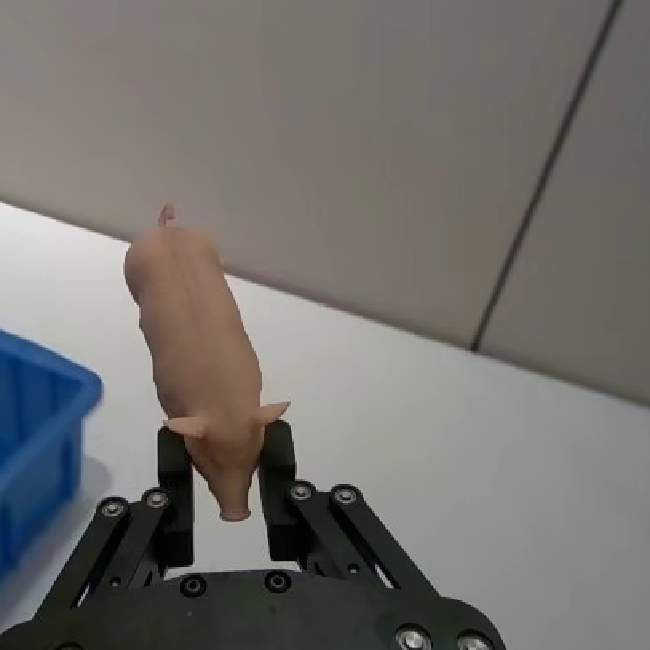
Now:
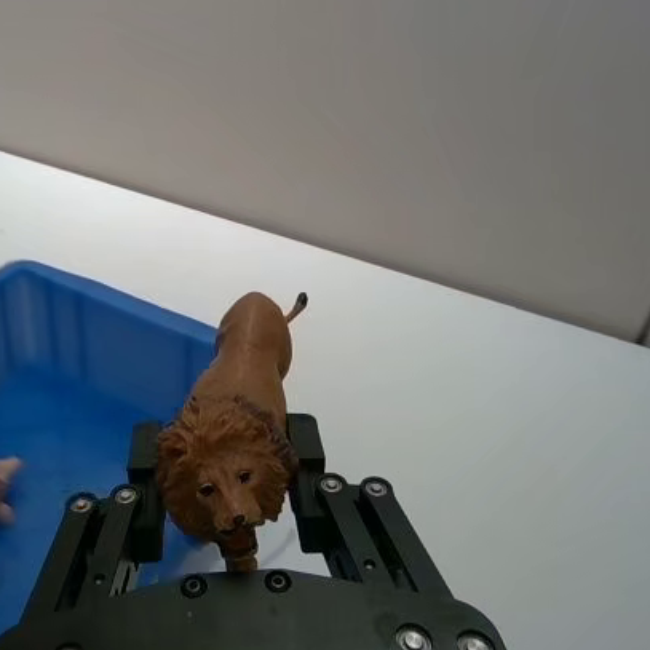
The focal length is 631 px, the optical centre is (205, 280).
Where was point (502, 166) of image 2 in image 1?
[349, 184]
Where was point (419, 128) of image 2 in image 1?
[273, 145]
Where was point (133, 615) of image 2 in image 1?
on the gripper
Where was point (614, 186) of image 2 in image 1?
[446, 204]
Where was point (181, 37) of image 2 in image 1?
[43, 47]
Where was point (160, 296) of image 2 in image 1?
[16, 311]
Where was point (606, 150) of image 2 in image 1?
[438, 171]
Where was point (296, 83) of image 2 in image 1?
[156, 98]
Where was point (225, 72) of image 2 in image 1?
[88, 85]
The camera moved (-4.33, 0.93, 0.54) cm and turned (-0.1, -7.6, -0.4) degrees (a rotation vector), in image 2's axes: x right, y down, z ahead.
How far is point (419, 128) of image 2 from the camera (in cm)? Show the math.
In image 1: (273, 145)
Lens distortion: small
Corrected for the turn = (273, 145) rotated by (0.1, 7.6, 0.4) degrees = (360, 141)
Disparity in x = 360 − 419 = -59 px
Pixels from centre = 360 − 205 = 155 px
Depth = (focal length × move right − pixels from centre × move ahead) ÷ disparity = (631 × (-4.33) − 155 × 0.54) ÷ (-59) = (-2732.23 − 83.7) ÷ (-59) = -2815.93 ÷ (-59) = 47.7 cm
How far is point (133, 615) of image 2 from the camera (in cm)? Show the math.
In image 1: it moves with the camera, so can't triangulate
Estimated depth ≈ 10.6 cm
